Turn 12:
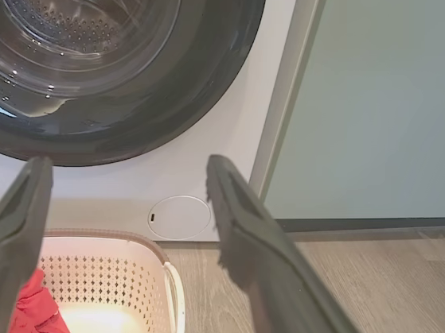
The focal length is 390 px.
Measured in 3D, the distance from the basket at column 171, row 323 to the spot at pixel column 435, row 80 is 52 centimeters.
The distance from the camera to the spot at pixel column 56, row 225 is 67 centimeters.
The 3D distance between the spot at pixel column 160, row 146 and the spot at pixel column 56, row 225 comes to 27 centimeters.
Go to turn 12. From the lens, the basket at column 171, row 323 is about 50 centimeters away.
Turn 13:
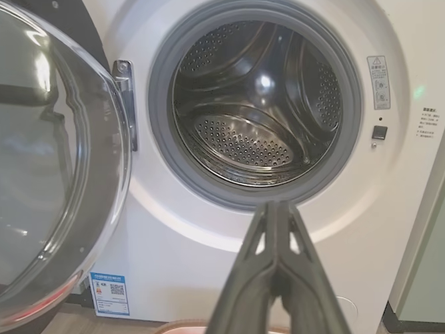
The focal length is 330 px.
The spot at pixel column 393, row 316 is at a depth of 68 centimeters.
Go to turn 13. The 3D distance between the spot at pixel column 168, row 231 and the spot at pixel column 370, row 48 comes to 45 centimeters.
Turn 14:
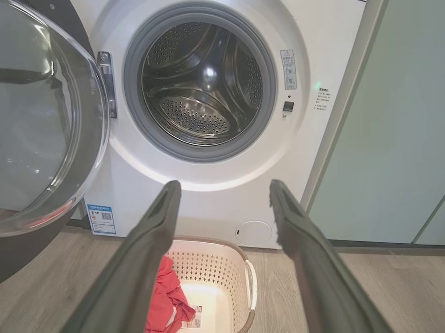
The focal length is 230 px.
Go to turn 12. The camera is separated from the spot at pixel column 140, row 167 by 63 centimeters.
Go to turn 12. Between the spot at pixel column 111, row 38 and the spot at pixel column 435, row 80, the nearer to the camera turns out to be the spot at pixel column 111, row 38.
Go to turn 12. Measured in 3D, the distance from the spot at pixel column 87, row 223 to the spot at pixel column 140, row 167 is 16 centimeters.
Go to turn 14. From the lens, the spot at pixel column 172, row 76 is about 49 centimeters away.
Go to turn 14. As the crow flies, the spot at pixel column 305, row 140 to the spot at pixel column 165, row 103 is 34 centimeters.
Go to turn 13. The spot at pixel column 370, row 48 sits 45 centimeters from the camera.
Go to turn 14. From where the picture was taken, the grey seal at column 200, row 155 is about 59 centimeters away.
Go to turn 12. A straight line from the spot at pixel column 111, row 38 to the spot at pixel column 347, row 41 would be 33 centimeters long.
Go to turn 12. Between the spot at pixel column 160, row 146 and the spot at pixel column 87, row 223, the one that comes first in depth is the spot at pixel column 160, row 146.
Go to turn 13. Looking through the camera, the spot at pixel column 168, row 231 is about 62 centimeters away.
